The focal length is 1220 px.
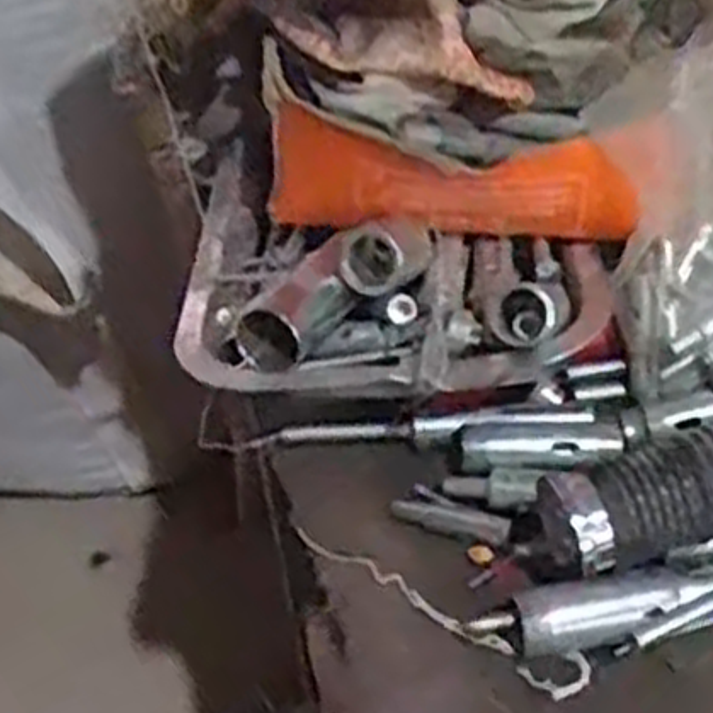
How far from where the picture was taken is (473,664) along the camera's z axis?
441mm

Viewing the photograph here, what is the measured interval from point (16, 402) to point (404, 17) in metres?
0.836

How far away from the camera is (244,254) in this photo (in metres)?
0.568

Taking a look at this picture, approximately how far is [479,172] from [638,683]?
0.218 meters

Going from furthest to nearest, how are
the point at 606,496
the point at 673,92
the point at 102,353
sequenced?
1. the point at 102,353
2. the point at 673,92
3. the point at 606,496

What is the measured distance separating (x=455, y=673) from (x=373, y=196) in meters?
0.209

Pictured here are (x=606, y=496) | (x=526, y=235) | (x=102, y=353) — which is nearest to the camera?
(x=606, y=496)

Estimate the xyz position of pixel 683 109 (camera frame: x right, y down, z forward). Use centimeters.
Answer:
(13.3, -10.0, 49.6)

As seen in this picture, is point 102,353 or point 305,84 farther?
point 102,353

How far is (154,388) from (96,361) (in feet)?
0.209

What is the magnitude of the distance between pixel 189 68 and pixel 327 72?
14.0cm

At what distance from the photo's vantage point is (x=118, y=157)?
1061 millimetres

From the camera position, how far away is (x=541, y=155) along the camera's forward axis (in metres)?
0.513

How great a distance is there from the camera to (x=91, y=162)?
3.535 ft

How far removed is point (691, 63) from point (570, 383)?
14.4 centimetres

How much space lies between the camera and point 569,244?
0.549 meters

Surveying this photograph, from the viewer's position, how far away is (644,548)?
43.5cm

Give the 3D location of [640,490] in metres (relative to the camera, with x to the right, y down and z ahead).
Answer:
(0.103, 0.048, 0.434)

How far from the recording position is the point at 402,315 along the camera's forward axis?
51.1 centimetres

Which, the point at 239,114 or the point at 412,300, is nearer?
the point at 412,300

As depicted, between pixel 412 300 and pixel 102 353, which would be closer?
pixel 412 300

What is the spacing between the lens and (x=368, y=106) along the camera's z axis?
1.719 ft

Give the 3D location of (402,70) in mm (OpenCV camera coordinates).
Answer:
(20, -117, 515)
